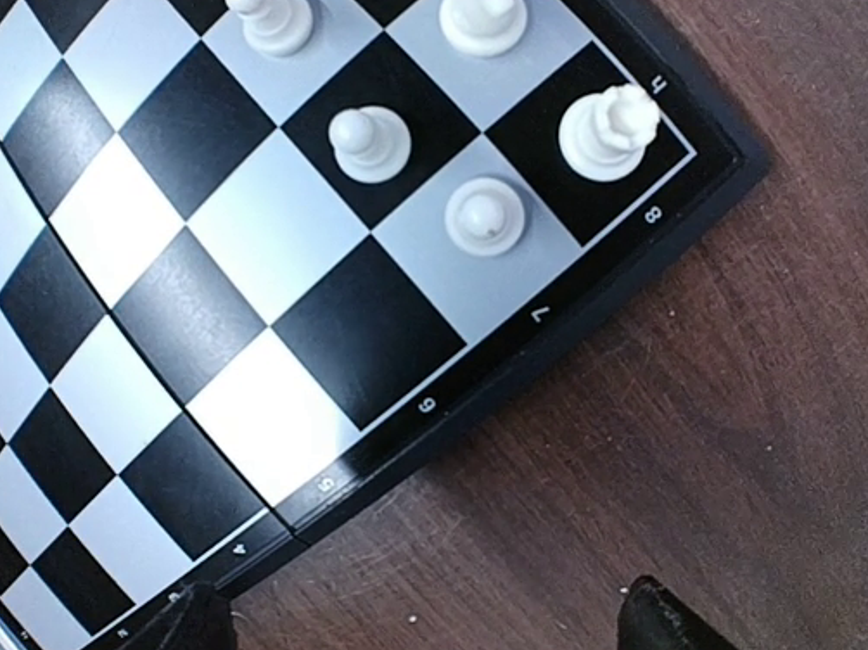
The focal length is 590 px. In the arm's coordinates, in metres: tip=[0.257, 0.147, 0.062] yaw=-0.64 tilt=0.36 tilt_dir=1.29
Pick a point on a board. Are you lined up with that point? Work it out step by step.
Board: pixel (168, 344)
Spot straight below the gripper: (450, 497)
Offset right in the picture ≈ -0.065 m
Offset up in the picture ≈ 0.042 m
Picture right, in the arm's axes = (cos(yaw), sin(yaw)) = (cos(-0.64), sin(-0.64)) = (0.802, -0.597)
Picture up, in the arm's axes = (-sin(yaw), cos(yaw)) = (0.597, 0.802)
Move = offset right · picture right + offset up · picture up = -0.065 · (0.802, -0.597) + 0.042 · (0.597, 0.802) = (-0.027, 0.072) m
New position = tip + move = (0.257, 0.147) + (-0.027, 0.072) = (0.230, 0.219) m
Length of the move = √((-0.027)² + 0.072²) = 0.077 m
Lined up (within 0.02 m)? 0.077 ≥ 0.02, so no
